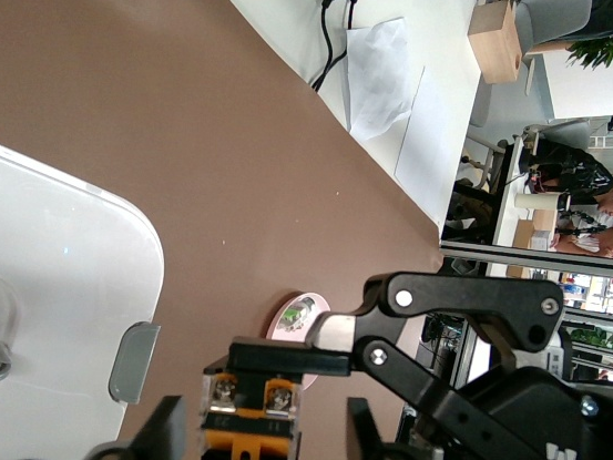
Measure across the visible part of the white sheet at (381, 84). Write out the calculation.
Real size ≈ 20.8 cm
Edges: (380, 23), (383, 132)
Size in pixels = √((383 − 380)² + (132 − 23)²) = 109 px
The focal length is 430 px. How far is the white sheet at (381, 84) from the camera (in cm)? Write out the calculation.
Depth = focal length × real size ÷ size in pixels = 430 × 20.8 ÷ 109 = 82.1 cm
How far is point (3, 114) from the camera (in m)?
0.374
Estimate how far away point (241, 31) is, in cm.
56.5
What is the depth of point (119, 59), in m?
0.444
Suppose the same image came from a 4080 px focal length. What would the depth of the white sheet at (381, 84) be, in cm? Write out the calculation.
Depth = focal length × real size ÷ size in pixels = 4080 × 20.8 ÷ 109 = 778.6 cm
